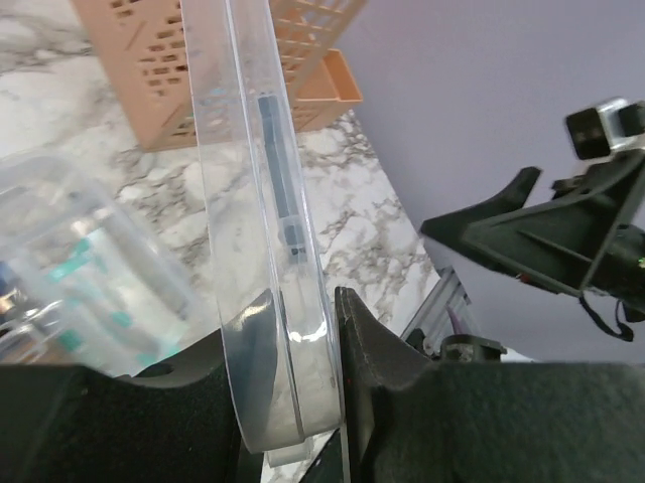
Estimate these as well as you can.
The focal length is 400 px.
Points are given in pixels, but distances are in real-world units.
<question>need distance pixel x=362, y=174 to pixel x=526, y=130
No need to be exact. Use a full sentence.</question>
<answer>The direct distance between pixel x=362, y=174 and pixel x=526, y=130 works out to 27 centimetres.</answer>
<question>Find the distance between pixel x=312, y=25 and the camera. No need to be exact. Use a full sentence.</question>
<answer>From the viewpoint of this photo, pixel x=312, y=25 is 32 centimetres away.</answer>
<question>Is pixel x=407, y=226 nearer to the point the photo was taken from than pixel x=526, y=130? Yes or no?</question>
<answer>No.</answer>
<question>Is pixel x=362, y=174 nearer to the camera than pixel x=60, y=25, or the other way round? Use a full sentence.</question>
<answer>Checking pixel x=60, y=25 against pixel x=362, y=174, the one with less depth is pixel x=60, y=25.</answer>
